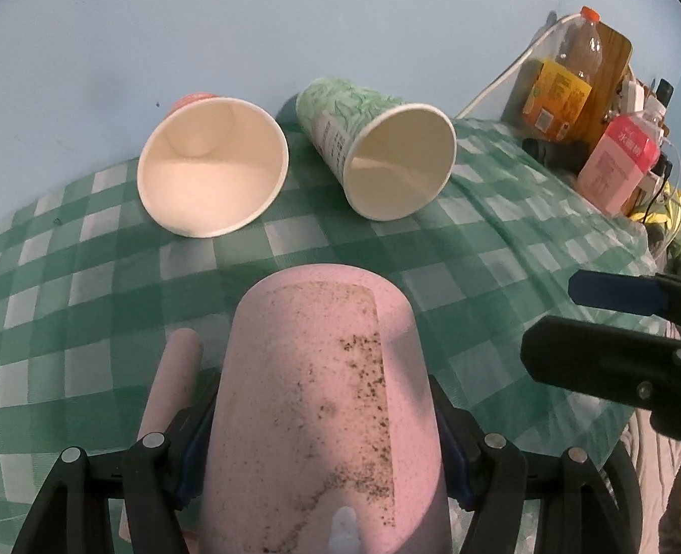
Q: What's the 3D distance the pink speckled mug at (325, 421) to the green leaf-print paper cup at (385, 148)?
A: 22.0 cm
Q: Can you tell how far the pink speckled mug at (325, 421) is from the camera?
A: 6.2 cm
Q: What depth would a depth sensor at the camera report for the orange paper cup at (214, 169)?
A: 21.0 cm
Q: dist the orange paper cup at (214, 169) to the point at (246, 158)?
A: 3.3 cm
Q: What distance is there between the point at (245, 62) and the point at (445, 169)?
A: 18.9 cm
Q: Would you say the green leaf-print paper cup at (385, 148) is behind the point at (246, 158), depth-wise, from the camera's view?
A: yes
